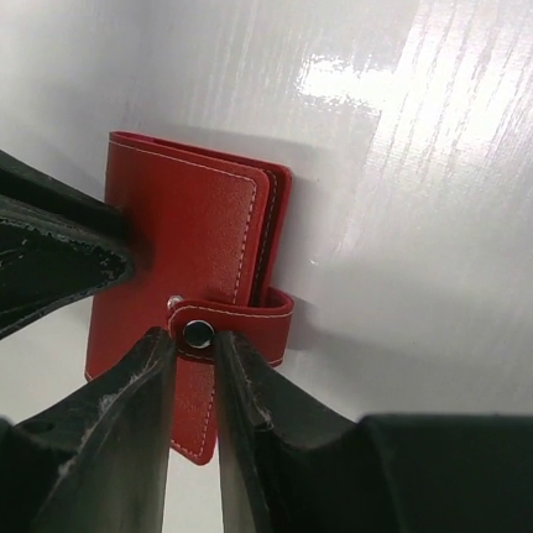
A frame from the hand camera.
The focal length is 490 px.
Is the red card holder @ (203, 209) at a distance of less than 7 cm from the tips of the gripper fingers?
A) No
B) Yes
B
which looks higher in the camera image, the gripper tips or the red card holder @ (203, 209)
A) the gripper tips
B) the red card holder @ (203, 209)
B
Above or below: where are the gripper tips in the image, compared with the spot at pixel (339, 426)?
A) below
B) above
B
